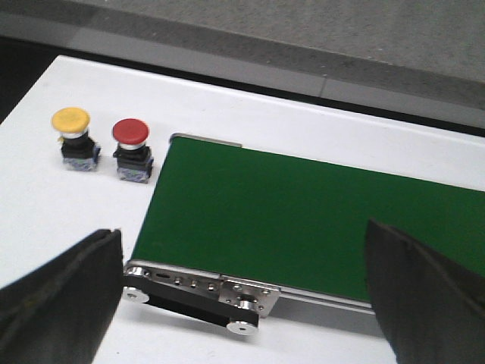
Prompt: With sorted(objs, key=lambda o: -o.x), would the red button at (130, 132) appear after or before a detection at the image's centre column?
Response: After.

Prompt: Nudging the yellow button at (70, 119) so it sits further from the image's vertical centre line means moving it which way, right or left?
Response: Left.

